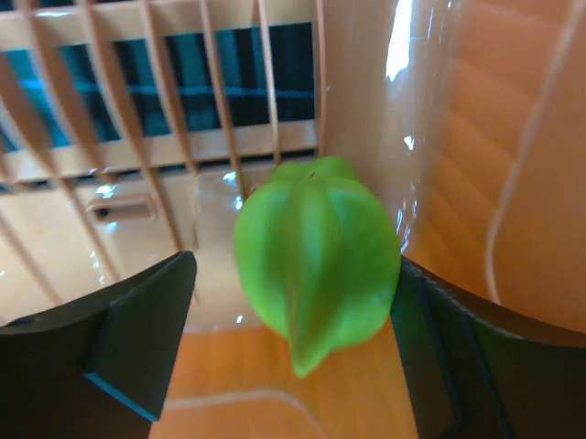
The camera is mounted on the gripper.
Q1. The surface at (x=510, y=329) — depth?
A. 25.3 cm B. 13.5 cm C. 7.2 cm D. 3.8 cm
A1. C

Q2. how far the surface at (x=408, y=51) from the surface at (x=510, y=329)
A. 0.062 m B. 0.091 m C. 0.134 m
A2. B

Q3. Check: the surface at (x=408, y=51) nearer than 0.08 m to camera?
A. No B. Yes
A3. A

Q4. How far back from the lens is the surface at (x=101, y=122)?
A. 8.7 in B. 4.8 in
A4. B

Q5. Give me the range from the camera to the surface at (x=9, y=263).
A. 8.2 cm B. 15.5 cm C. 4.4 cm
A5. B

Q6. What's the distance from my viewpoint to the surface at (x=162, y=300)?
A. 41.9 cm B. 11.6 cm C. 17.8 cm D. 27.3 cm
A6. B

